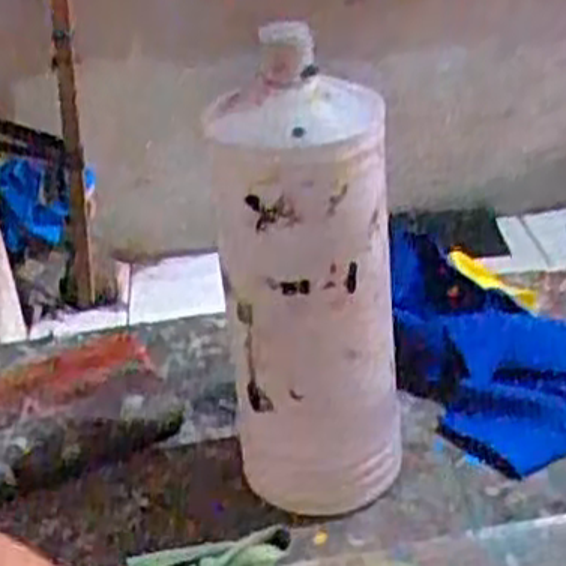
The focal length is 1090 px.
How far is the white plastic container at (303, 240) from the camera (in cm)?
51.9
